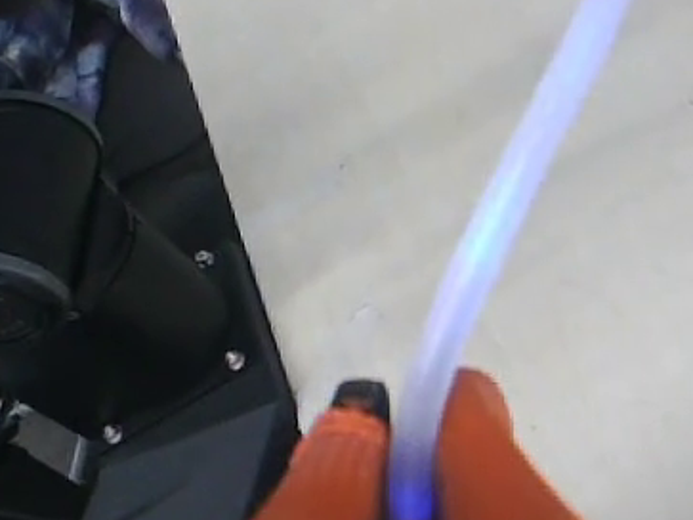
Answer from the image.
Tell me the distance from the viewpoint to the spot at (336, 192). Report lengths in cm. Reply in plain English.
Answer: I'd estimate 54.3 cm.
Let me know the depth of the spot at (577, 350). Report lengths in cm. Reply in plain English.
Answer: It's 41.8 cm away.
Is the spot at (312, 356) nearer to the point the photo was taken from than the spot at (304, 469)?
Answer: No.
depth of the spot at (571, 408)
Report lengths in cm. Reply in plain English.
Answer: Roughly 40.5 cm.
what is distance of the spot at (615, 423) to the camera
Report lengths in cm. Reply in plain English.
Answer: Depth: 39.2 cm.
